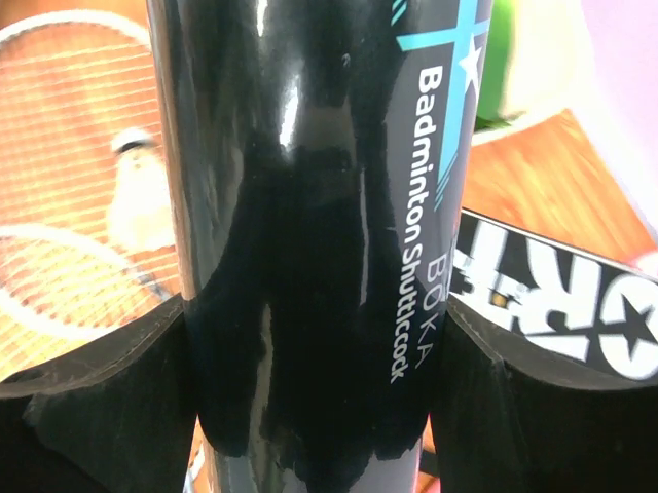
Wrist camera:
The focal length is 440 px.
1. For this image, is the camera closer to the surface at (600, 394) or not, when compared with the surface at (617, 207)?
Yep
2. i need the depth for the surface at (486, 167)
Use mm.
466 millimetres
3. How far away from the viewer does the surface at (633, 350) sit in mm?
471 millimetres
4. The surface at (362, 183) — depth in mm?
80 millimetres
5. camera to the surface at (628, 119) distance pls
Use mm.
499 millimetres
6. I want to know how far the surface at (45, 378) is from the camera. Use mm.
73 millimetres
